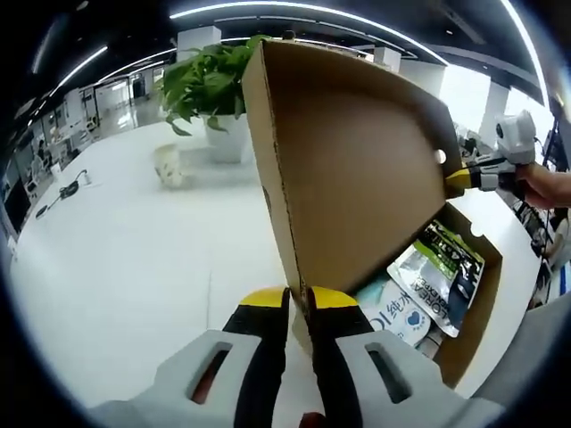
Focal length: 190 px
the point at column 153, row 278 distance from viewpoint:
8 inches
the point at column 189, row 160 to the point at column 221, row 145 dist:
5 inches
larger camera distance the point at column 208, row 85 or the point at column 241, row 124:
the point at column 241, row 124
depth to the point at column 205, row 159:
18 inches
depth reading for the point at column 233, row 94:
12 inches
